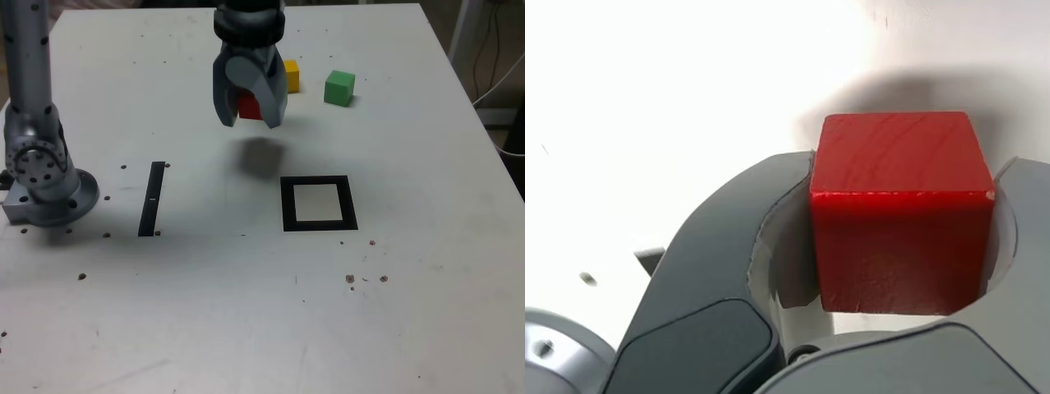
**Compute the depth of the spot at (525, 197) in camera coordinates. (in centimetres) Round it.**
24 centimetres or so.

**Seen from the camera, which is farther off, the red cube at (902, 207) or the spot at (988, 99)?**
It would be the spot at (988, 99).

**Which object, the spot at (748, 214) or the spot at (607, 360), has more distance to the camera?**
Farther: the spot at (607, 360)

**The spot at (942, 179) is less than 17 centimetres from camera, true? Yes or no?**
Yes

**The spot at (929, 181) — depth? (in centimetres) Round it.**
9 centimetres, roughly.

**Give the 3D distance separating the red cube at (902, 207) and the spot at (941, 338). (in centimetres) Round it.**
It's about 4 centimetres.

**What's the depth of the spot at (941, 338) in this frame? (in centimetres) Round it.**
It's about 6 centimetres away.

